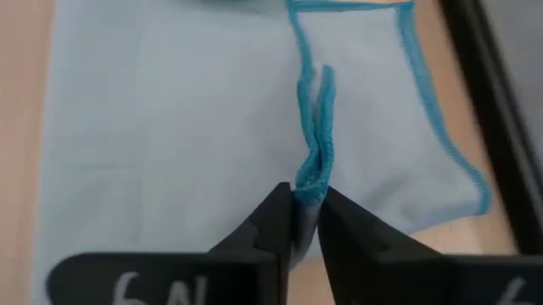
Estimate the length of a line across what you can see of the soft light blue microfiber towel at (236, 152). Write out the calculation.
Actual size ≈ 26.1 cm
Endpoints: (42, 152), (459, 152)
Size in pixels = 459 - 42 = 417 px
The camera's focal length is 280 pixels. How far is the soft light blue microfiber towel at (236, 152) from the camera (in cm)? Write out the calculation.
Depth = focal length * actual size / size in pixels = 280 * 26.1 / 417 = 17.5 cm
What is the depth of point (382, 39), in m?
0.21
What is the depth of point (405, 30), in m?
0.22
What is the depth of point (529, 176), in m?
0.19
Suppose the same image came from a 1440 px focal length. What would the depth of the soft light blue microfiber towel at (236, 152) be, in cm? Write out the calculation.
Depth = focal length * actual size / size in pixels = 1440 * 26.1 / 417 = 90.1 cm
